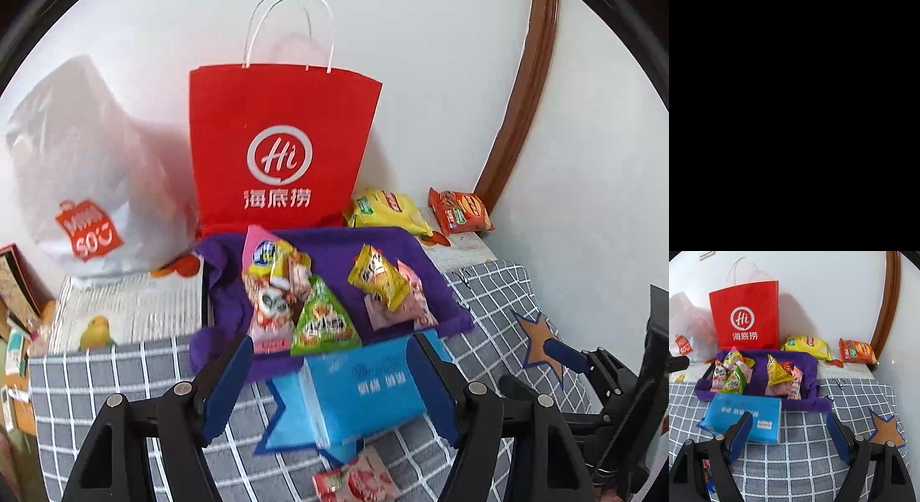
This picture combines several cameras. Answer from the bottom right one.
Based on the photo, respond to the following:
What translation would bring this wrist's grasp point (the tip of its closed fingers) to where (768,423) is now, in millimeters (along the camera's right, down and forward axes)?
(-41, 38, 63)

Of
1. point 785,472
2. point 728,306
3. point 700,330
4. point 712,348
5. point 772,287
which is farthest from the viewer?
point 712,348

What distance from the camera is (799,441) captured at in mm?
222

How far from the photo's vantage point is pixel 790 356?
0.404 metres

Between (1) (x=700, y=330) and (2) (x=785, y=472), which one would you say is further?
(1) (x=700, y=330)

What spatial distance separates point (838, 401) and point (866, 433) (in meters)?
0.116

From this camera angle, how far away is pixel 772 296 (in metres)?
0.276

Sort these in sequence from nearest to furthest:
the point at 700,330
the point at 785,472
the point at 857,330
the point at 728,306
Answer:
1. the point at 785,472
2. the point at 728,306
3. the point at 700,330
4. the point at 857,330

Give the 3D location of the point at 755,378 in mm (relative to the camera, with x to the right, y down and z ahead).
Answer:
(-115, 6, 340)

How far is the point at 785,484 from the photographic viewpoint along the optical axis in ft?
0.491

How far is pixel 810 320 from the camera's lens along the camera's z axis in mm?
456

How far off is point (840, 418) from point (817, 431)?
0.069 meters

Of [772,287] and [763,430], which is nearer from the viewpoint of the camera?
[763,430]

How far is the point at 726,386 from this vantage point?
0.871 ft

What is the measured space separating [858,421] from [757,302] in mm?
430

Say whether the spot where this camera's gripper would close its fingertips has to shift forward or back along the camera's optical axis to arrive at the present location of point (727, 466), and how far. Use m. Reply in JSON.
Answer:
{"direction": "back", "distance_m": 0.085}

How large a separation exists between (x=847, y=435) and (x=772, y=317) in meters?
0.351

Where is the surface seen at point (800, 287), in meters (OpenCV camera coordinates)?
(0.027, -0.339, 0.361)

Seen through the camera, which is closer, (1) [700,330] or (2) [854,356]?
(1) [700,330]

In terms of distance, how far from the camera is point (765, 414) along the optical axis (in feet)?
0.662

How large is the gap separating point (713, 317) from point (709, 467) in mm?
436

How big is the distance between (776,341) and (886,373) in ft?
1.679

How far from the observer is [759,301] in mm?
287

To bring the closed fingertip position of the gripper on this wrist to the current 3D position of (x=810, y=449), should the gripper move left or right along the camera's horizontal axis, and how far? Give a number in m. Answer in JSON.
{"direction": "right", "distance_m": 0.039}

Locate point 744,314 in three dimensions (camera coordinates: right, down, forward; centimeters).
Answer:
(-15.4, -19.8, 31.3)

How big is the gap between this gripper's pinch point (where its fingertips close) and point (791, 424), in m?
0.139

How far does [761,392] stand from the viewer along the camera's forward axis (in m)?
0.304
